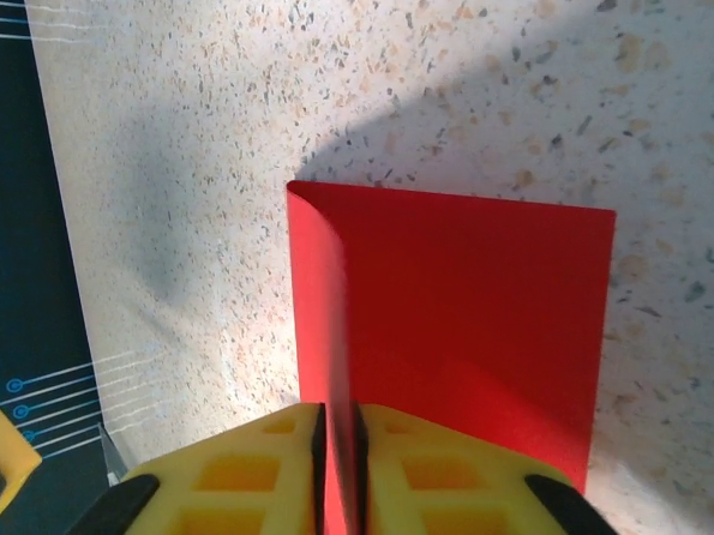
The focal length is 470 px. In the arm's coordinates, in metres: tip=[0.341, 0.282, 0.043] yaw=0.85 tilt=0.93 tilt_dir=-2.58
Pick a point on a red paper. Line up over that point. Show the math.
Red paper: at (475, 295)
Going straight down, the gripper lands at: (422, 387)
Error right in the image ≈ 0.011 m
Error up in the image ≈ 0.024 m
Image right, in the arm's axes = (cos(yaw), sin(yaw)) = (cos(0.85), sin(0.85)) = (0.660, 0.751)
Image up, in the arm's axes = (-sin(yaw), cos(yaw)) = (-0.751, 0.660)
Move = error right * image right + error up * image up = 0.011 * (0.660, 0.751) + 0.024 * (-0.751, 0.660) = (-0.011, 0.024) m
New position = tip + move = (0.341, 0.282) + (-0.011, 0.024) = (0.330, 0.306) m
Length of the move = sqrt((-0.011)^2 + 0.024^2) = 0.026 m
Already lined up (within 0.02 m)? 0.026 >= 0.02, so no
